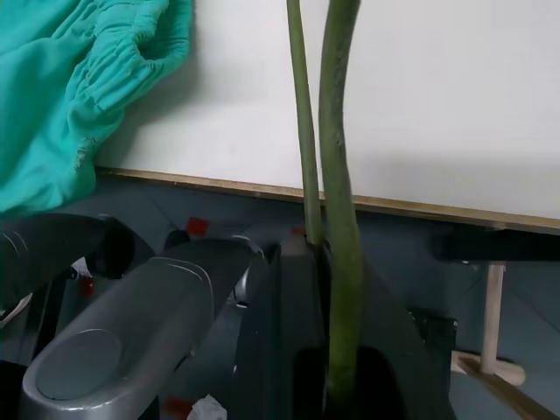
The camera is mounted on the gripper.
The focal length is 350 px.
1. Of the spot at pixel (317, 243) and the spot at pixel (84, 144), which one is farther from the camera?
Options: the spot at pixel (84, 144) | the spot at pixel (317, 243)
the spot at pixel (84, 144)
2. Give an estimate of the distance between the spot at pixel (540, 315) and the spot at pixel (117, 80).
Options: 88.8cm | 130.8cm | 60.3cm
88.8cm
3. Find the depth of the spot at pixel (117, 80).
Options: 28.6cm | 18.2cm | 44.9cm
18.2cm
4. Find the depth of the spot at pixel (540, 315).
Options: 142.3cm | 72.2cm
72.2cm
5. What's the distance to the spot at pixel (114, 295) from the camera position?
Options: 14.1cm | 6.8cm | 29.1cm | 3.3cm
29.1cm
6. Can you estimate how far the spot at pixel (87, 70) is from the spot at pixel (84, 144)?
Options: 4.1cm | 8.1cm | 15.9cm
4.1cm
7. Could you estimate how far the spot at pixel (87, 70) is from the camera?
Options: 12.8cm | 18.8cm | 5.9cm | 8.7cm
18.8cm
